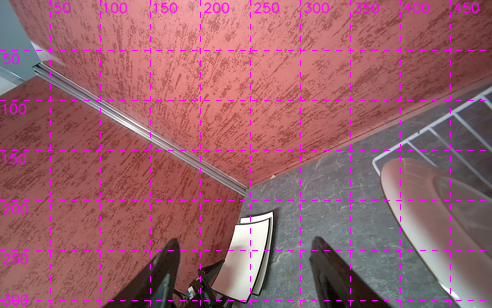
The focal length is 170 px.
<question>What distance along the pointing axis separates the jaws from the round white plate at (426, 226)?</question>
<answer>2.7 cm</answer>
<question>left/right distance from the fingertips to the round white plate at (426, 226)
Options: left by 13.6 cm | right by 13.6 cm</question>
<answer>right by 13.6 cm</answer>
